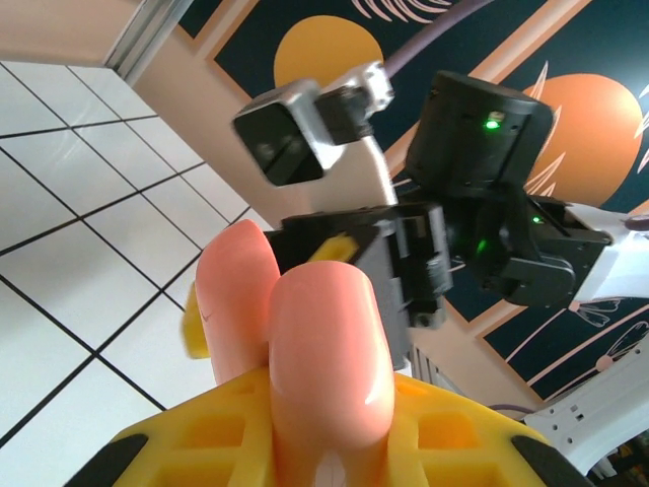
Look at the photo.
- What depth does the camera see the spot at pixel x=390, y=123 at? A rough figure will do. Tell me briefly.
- Somewhere near 66 cm.
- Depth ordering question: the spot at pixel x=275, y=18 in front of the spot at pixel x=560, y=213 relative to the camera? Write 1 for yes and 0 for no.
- 0
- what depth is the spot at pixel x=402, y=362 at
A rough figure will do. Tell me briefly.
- Depth: 16 cm.
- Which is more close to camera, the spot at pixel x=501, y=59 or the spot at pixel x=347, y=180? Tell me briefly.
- The spot at pixel x=347, y=180.
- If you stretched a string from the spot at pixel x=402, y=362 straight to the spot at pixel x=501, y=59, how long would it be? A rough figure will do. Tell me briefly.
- About 60 cm, straight-line.
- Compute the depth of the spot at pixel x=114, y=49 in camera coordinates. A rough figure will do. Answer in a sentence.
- I'd estimate 64 cm.
